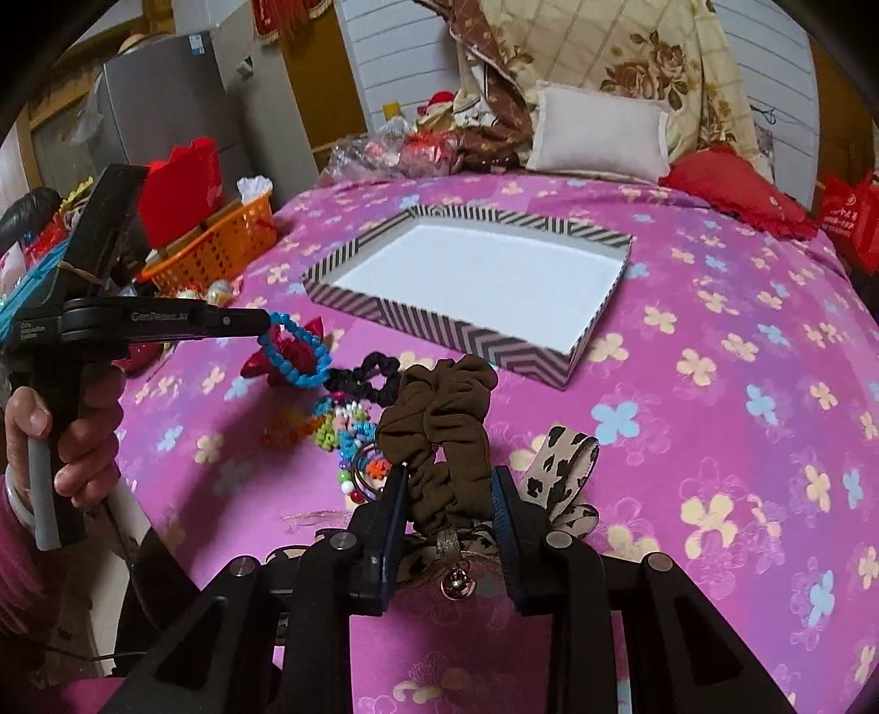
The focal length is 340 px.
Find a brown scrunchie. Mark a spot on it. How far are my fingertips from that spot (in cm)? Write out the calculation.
Where the fingertips would meet: pixel (445, 483), depth ≈ 12.9 cm
Brown scrunchie: pixel (440, 405), depth ≈ 12.8 cm
Forward = object depth - fingertip depth = 12.8 - 12.9 = -0.1 cm
Right of the fingertips ≈ -0.2 cm
Down from the fingertips ≈ -3.1 cm
Total distance = √(forward² + right² + down²) = √((-0.1)² + (-0.2)² + (-3.1)²) = 3.1 cm
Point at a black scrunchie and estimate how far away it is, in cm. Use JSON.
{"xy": [352, 383], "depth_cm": 26.6}
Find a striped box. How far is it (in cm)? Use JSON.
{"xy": [544, 365], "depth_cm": 23.1}
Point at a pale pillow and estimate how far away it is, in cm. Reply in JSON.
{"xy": [587, 132], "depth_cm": 67.4}
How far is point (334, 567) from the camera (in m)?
0.067
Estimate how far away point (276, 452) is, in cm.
24.8
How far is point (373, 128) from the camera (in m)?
1.057
